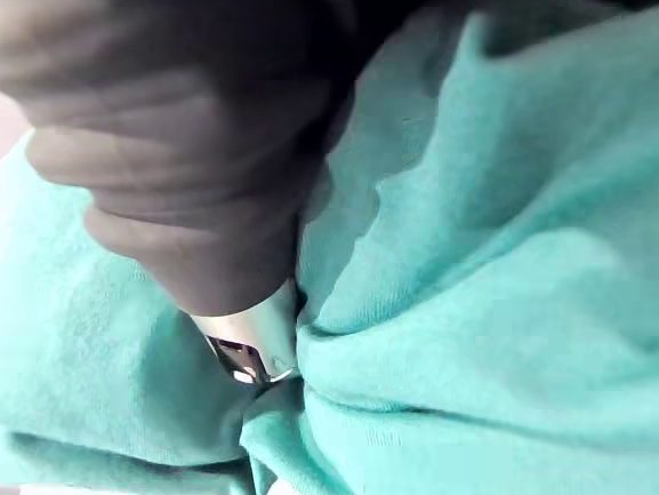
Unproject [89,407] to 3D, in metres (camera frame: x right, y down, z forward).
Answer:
(-0.051, 0.034, 0.071)

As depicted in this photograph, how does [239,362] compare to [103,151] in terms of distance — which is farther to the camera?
[239,362]

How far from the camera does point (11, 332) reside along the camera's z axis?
0.233 feet

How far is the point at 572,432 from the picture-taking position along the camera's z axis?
0.049 m

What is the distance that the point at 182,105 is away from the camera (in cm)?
4.0

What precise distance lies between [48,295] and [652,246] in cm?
10.6

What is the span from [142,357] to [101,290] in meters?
0.017

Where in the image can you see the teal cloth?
(511, 256)

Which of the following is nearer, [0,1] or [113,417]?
[0,1]

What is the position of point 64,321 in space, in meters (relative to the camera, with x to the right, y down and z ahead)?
(-0.055, 0.016, 0.070)

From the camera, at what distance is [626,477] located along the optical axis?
0.150 feet

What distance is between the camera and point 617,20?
45mm

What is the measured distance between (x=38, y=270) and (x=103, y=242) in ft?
0.111

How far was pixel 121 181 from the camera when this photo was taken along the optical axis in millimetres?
46

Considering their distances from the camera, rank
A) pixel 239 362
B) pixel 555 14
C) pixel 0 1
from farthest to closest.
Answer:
pixel 239 362, pixel 555 14, pixel 0 1

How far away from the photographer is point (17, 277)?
74mm

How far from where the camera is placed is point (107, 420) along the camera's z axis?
0.072 meters
